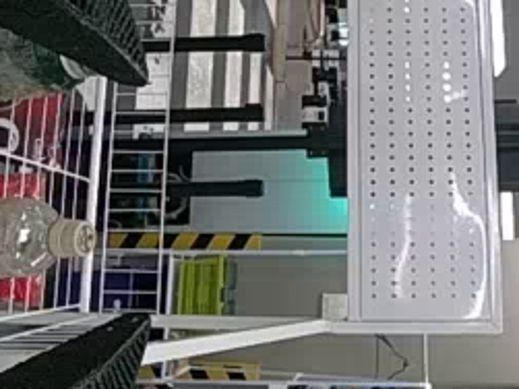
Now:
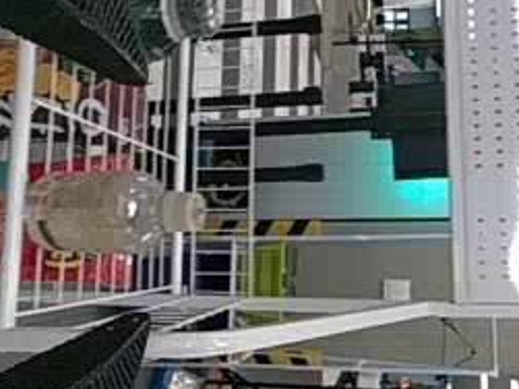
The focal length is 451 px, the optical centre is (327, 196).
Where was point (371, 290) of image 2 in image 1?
[310, 305]
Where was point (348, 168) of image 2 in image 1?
[287, 184]
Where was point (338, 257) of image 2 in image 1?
[278, 272]
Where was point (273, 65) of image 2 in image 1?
[224, 78]
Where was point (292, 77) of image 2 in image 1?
[243, 91]
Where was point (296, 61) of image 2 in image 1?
[248, 74]
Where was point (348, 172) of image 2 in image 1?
[287, 188]
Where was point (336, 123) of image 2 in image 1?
[273, 141]
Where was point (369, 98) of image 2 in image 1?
[321, 112]
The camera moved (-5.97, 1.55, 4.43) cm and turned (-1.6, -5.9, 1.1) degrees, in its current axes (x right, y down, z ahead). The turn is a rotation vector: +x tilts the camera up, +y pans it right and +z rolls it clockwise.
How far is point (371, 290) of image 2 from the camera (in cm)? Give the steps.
Match in image 1: (310, 305)
Lens distortion: small
Without the rotation = (310, 305) rotated by (1.6, 5.9, -1.1) degrees = (358, 292)
Shift in x = 358 - 371 = -13 px
Pixels from centre = 358 - 327 = 31 px
Depth = (focal length * move right - pixels from centre * move ahead) / shift = (451 * (-5.97) - 31 * 4.43) / (-13) = (-2692.47 - 137.33) / (-13) = -2829.8 / (-13) = 217.7 cm
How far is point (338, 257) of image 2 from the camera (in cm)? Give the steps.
Match in image 1: (278, 272)
Lens distortion: small
Without the rotation = (278, 272) rotated by (1.6, 5.9, -1.1) degrees = (326, 259)
Shift in x = 326 - 338 = -12 px
Pixels from centre = 326 - 327 = -1 px
Depth = (focal length * move right - pixels from centre * move ahead) / shift = (451 * (-5.97) - (-1) * 4.43) / (-12) = (-2692.47 - (-4.43)) / (-12) = -2688.04 / (-12) = 224.0 cm
